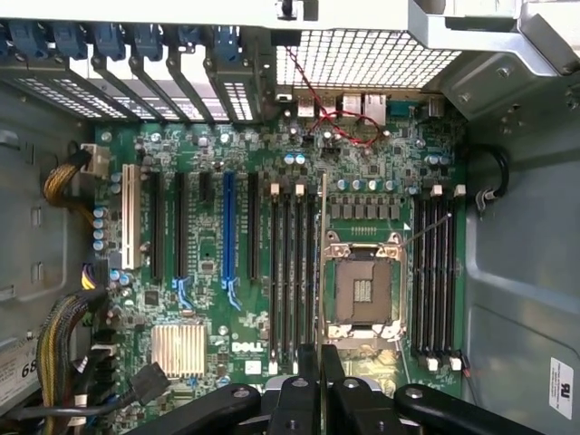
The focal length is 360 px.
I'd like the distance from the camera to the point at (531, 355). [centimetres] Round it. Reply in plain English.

The point at (531, 355) appears at a camera distance of 23 centimeters.

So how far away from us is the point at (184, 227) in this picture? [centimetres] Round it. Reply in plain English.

From the viewpoint of this photo, the point at (184, 227) is 31 centimeters away.

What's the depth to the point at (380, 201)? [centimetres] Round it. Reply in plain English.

From where the picture was taken, the point at (380, 201) is about 31 centimeters away.

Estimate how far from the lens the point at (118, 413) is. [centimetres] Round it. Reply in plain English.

The point at (118, 413) lies at roughly 30 centimeters from the camera.

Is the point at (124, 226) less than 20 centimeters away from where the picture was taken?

no

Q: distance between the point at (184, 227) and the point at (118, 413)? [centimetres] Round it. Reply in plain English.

The point at (184, 227) and the point at (118, 413) sit about 17 centimeters from each other.

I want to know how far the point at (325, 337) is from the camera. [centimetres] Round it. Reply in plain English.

The photo places the point at (325, 337) at a depth of 31 centimeters.

